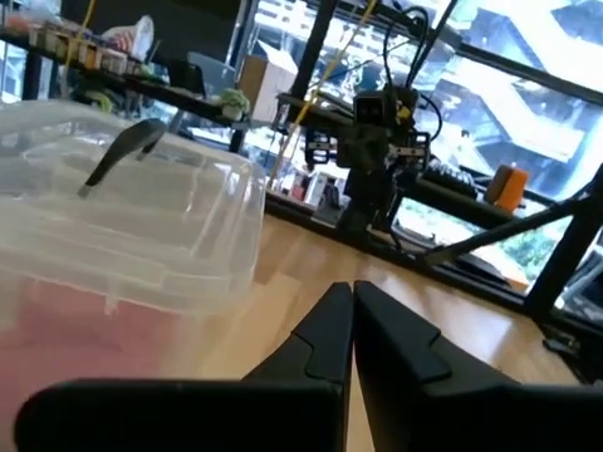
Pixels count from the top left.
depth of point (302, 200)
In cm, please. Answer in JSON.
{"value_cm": 79.7}

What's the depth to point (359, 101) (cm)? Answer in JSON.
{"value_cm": 59.4}

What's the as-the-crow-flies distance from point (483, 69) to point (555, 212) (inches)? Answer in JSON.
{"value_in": 86.7}

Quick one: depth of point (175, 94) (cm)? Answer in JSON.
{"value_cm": 230.3}

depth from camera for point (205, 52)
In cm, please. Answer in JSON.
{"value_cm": 319.1}

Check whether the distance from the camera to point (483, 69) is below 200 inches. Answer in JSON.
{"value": true}

